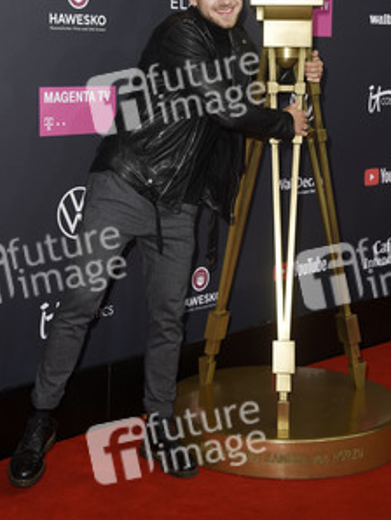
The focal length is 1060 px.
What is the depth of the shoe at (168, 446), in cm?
352.2
